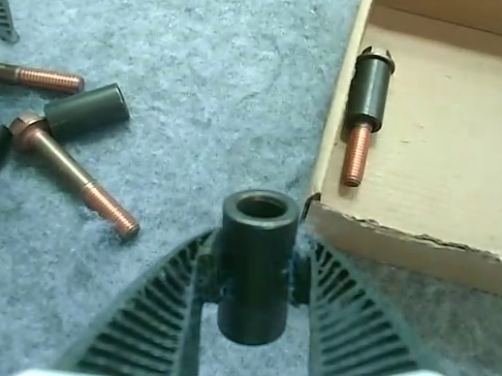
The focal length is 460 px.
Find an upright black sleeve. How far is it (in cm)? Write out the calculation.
Pixel: (254, 262)
Edge pixels: (243, 344), (263, 190)
Span in pixels = √((263 - 243)² + (344 - 190)²) = 155 px
True span ≈ 4.1 cm
Depth = focal length × true span / span in pixels = 460 × 4.1 / 155 = 12.2 cm
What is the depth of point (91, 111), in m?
0.216
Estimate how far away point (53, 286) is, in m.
0.192
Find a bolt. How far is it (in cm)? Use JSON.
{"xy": [11, 72], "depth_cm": 22.6}
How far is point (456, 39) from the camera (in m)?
0.266
